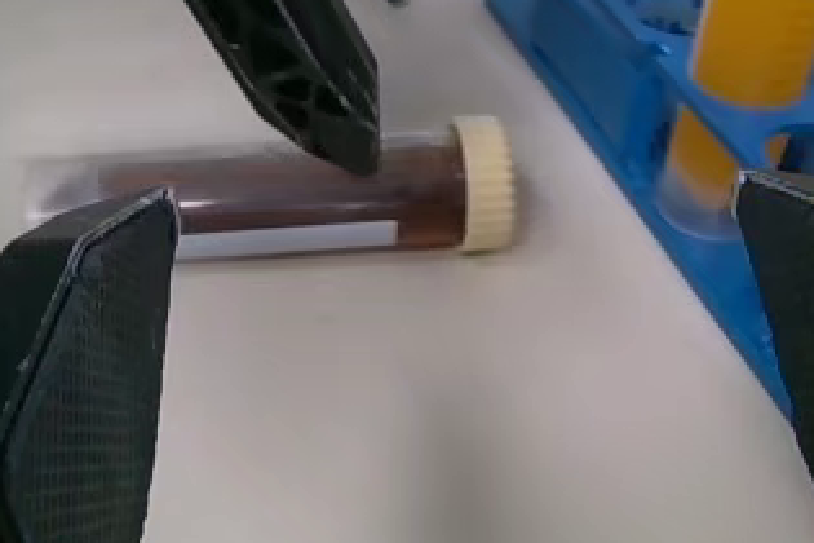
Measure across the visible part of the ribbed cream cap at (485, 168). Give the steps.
Physical size ≈ 3.2 cm
Edges: (482, 118), (490, 250)
Size in the image = √((490 − 482)² + (250 − 118)²) = 132 px
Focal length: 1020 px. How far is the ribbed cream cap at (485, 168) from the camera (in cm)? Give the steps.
Depth = focal length × physical size ÷ size in the image = 1020 × 3.2 ÷ 132 = 24.7 cm
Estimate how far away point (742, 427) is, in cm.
21.7
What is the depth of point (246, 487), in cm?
19.8
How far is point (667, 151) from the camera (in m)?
0.266
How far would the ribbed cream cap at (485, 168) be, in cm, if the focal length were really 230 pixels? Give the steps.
Depth = focal length × physical size ÷ size in the image = 230 × 3.2 ÷ 132 = 5.6 cm
